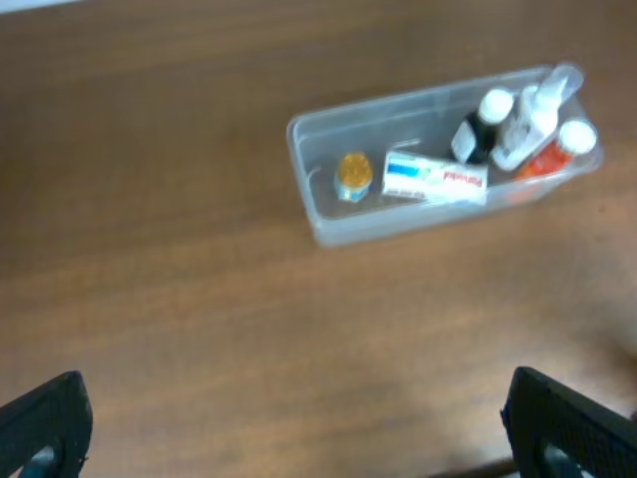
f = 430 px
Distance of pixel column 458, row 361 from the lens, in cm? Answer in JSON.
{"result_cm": 47.9}
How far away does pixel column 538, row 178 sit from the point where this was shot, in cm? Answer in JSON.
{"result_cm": 44.6}
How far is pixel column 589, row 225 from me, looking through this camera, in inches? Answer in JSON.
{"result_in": 21.2}
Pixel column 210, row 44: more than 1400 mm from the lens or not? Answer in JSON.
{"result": false}
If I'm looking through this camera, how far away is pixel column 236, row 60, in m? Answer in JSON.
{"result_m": 0.607}
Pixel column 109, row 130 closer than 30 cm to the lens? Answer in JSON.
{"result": false}
